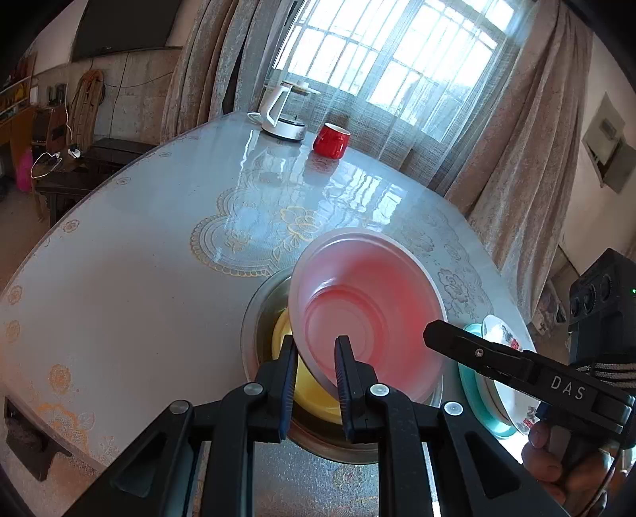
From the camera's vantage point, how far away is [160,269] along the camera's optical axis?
0.212 metres

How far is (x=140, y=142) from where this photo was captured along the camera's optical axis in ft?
3.397

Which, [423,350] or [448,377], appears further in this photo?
[448,377]

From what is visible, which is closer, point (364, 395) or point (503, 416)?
point (364, 395)

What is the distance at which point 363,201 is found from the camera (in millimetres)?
505

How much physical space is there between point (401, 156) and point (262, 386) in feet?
4.078

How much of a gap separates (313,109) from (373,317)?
1068mm

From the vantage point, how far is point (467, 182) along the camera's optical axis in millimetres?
939

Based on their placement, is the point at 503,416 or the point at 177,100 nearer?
the point at 503,416

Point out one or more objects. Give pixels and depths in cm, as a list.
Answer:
- pink bowl (369, 302): 18.6 cm

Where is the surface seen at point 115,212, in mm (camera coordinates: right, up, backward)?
(-263, 86, -230)

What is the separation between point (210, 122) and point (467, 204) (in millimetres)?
1153

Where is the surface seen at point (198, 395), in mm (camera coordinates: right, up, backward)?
(-89, -90, -155)

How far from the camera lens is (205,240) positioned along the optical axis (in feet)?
0.860

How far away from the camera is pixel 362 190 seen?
0.547 m

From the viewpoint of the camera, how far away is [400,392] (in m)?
0.077

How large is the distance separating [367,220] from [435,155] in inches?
35.71

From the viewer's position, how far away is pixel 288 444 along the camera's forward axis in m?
0.156
